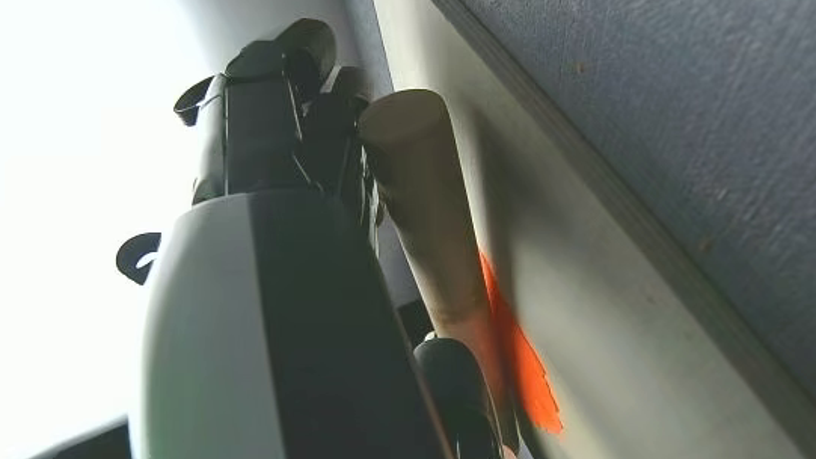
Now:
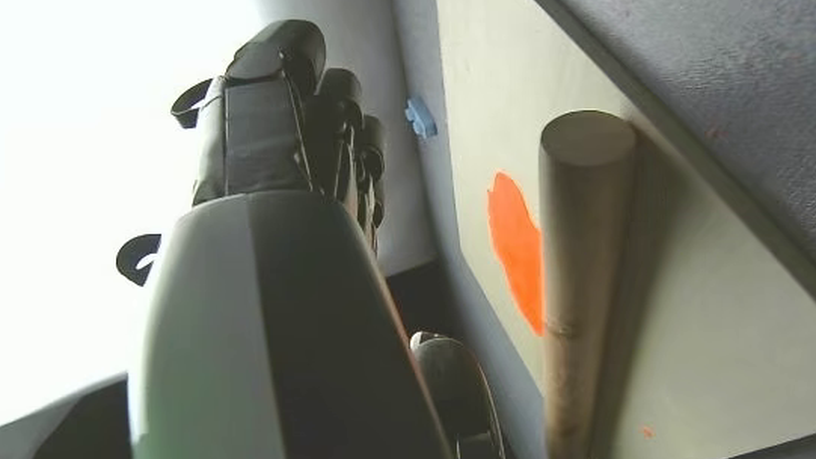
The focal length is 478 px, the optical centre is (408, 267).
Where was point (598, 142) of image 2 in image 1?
moved
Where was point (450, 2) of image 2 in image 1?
[392, 38]
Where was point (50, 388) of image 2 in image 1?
[23, 445]
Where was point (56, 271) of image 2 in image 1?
[14, 329]
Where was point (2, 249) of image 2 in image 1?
out of view
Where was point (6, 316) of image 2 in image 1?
out of view
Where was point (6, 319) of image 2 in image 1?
out of view
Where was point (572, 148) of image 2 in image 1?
moved
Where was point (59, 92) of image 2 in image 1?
out of view
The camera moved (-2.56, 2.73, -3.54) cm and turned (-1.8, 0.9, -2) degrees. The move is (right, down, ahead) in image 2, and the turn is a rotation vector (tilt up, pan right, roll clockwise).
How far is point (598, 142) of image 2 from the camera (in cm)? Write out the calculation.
Match in image 1: it moved, so can't triangulate
Depth by eye ≈ 13.2 cm
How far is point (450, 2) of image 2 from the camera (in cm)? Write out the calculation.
Match in image 1: (392, 38)
Lens distortion: small
Corrected for the turn = (392, 38) rotated by (1.8, -0.9, 2) degrees = (393, 19)
Disparity in x = 393 - 450 = -57 px
Pixels from centre = 393 - 408 = -15 px
Depth = (focal length × move right - pixels from centre × move ahead) / disparity = (478 × (-2.56) - (-15) × (-3.54)) / (-57) = (-1223.68 - 53.1) / (-57) = -1276.78 / (-57) = 22.4 cm
